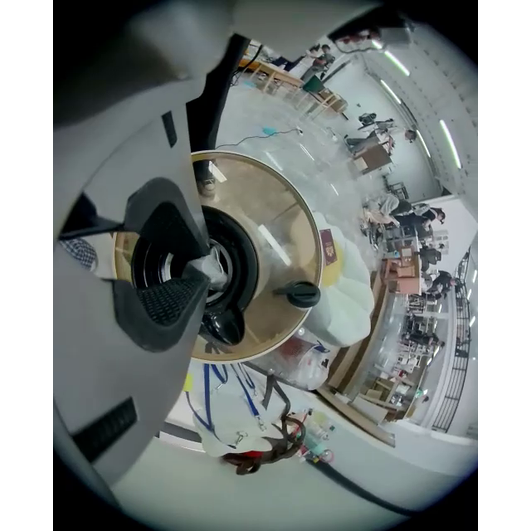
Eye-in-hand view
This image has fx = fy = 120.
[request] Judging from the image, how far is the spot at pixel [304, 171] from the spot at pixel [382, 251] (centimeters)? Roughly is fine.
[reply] 234 centimeters
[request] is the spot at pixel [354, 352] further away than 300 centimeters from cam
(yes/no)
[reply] No
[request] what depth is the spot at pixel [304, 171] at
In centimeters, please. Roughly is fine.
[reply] 116 centimeters
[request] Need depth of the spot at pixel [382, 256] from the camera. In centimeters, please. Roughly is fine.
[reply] 209 centimeters
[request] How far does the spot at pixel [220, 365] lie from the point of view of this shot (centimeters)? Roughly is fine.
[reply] 37 centimeters
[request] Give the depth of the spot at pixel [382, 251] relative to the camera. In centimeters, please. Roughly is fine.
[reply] 211 centimeters
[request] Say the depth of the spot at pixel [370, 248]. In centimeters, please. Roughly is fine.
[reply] 179 centimeters
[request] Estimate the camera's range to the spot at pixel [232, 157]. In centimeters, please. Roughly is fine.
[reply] 28 centimeters
